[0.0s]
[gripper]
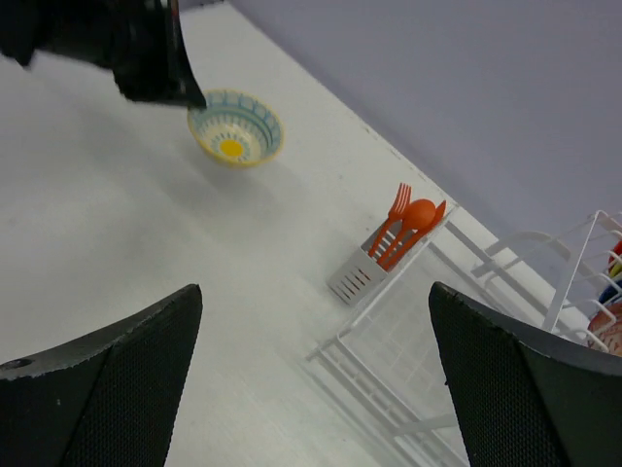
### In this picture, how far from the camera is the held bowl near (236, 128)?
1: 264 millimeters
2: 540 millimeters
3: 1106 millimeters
2: 540 millimeters

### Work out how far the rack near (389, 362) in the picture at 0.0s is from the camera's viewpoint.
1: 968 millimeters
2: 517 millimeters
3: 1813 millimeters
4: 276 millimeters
2: 517 millimeters

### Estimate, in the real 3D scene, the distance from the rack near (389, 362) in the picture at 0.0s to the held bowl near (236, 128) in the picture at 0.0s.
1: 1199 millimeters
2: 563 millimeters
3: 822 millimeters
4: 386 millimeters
4: 386 millimeters

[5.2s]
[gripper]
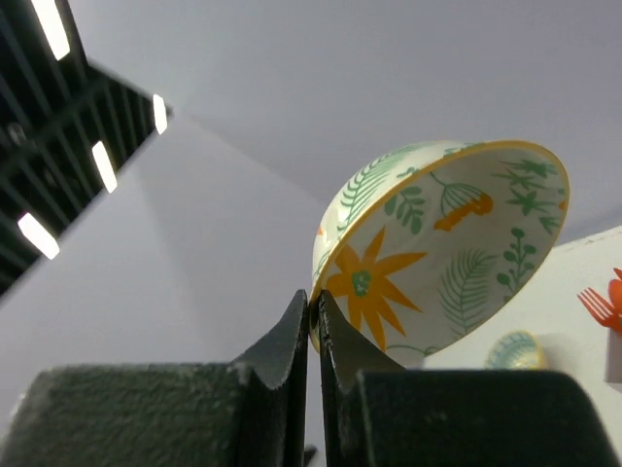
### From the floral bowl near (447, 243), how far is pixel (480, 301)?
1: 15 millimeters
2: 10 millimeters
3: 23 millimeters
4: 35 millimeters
4: 35 millimeters

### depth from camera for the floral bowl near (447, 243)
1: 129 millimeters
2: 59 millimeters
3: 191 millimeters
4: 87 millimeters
3: 191 millimeters

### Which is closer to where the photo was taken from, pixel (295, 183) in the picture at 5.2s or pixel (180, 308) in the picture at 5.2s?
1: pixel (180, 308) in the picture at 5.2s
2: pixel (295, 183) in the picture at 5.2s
1: pixel (180, 308) in the picture at 5.2s

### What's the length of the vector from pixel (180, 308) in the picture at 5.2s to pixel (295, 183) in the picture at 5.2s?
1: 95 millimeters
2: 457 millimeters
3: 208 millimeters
2: 457 millimeters

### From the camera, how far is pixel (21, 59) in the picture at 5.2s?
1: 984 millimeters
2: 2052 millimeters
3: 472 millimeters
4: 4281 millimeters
2: 2052 millimeters

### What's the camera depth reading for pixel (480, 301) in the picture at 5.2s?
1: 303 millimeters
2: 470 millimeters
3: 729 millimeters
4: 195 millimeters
4: 195 millimeters

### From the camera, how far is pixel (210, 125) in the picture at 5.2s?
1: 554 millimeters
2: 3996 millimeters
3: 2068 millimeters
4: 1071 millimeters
4: 1071 millimeters

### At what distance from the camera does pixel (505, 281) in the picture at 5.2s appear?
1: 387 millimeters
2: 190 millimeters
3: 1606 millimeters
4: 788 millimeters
2: 190 millimeters

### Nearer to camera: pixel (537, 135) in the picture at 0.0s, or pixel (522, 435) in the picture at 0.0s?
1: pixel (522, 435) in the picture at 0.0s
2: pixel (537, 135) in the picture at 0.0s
1: pixel (522, 435) in the picture at 0.0s

